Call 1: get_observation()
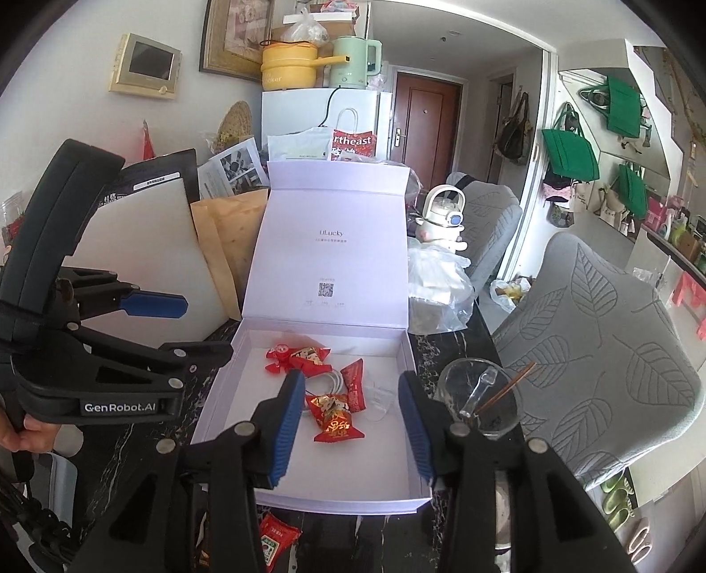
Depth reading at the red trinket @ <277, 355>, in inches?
13.3 inches

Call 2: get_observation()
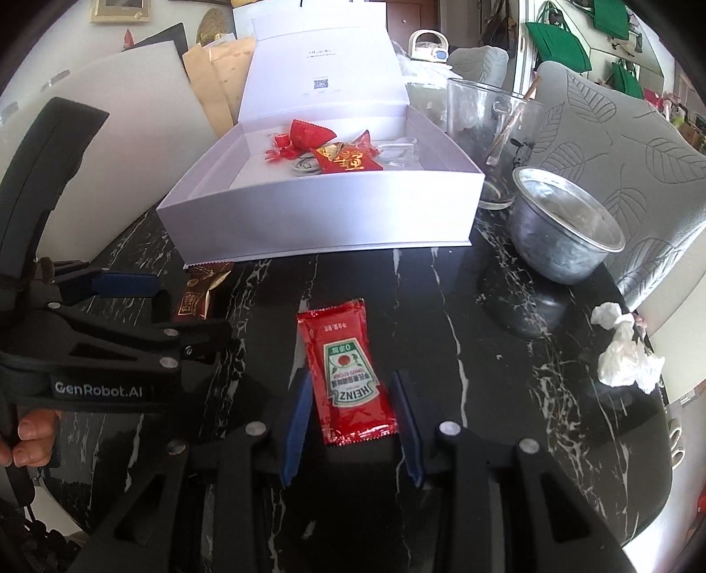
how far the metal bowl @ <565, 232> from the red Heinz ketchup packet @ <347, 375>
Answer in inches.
5.9 inches

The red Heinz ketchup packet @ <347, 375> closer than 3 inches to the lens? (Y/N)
N

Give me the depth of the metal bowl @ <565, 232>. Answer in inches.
4.9 inches

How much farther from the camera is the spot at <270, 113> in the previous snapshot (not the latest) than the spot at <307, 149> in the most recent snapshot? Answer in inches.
24.0 inches

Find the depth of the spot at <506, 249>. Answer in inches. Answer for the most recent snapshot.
7.4 inches

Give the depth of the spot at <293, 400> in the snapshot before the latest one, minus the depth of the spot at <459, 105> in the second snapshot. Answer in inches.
-2.8 inches

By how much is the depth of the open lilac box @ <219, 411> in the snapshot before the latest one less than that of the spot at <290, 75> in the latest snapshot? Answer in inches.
1.6 inches

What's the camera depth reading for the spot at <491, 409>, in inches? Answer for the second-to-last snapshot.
9.0 inches

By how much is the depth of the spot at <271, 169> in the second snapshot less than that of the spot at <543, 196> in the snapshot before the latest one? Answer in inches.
48.8 inches

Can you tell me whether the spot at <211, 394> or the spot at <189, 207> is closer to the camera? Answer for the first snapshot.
the spot at <211, 394>

